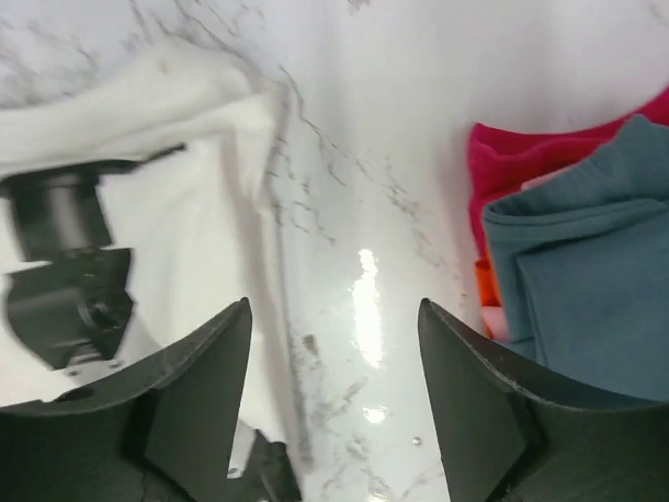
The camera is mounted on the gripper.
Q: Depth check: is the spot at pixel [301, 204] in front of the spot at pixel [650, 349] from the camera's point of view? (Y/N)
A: N.
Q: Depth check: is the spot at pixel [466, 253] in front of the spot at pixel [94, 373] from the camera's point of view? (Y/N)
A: N.
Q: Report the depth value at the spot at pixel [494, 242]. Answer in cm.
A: 19.2
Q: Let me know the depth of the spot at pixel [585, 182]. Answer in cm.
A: 18.5
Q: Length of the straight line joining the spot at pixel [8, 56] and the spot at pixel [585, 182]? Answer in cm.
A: 27.9
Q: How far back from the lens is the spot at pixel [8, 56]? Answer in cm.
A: 21.1
